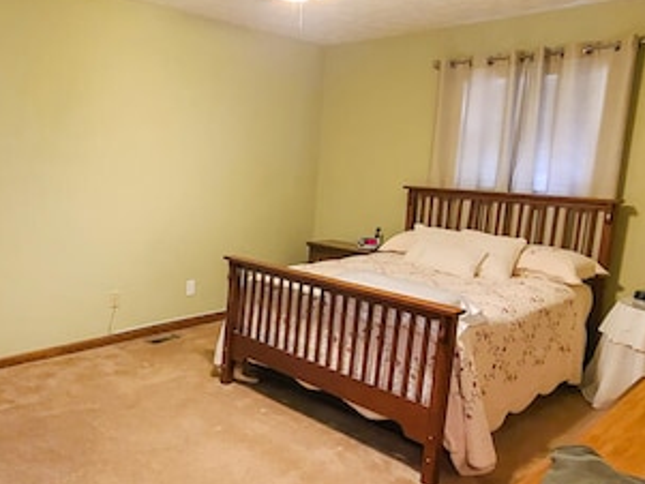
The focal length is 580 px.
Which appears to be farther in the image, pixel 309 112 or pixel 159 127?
pixel 309 112

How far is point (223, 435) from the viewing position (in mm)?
2722

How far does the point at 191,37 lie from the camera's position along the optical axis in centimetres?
404

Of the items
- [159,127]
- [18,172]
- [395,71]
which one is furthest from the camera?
[395,71]

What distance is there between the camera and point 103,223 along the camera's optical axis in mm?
3664

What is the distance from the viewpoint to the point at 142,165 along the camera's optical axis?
3.85 metres

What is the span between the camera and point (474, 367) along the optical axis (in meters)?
2.74

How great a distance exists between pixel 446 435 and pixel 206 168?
2.60 meters

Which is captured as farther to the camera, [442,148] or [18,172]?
[442,148]

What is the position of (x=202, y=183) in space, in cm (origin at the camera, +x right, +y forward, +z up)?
(-96, 432, 46)

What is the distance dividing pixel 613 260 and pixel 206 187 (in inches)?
106

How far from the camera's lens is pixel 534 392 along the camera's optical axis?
336 centimetres

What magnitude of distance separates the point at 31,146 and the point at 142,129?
83cm

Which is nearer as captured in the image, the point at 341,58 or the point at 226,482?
the point at 226,482

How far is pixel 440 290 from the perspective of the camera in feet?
11.0

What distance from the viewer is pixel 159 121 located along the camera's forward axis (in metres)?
3.91

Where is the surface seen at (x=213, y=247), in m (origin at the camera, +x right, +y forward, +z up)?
(-0.91, 4.52, -0.04)

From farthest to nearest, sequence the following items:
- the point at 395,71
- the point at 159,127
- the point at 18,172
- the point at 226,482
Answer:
the point at 395,71, the point at 159,127, the point at 18,172, the point at 226,482

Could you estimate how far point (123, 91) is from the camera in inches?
143

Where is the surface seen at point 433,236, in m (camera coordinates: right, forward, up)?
(0.69, 4.23, 0.04)

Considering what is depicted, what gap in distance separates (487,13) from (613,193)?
4.64ft

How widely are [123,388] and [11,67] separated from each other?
197cm

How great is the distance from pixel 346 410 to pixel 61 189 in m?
2.15
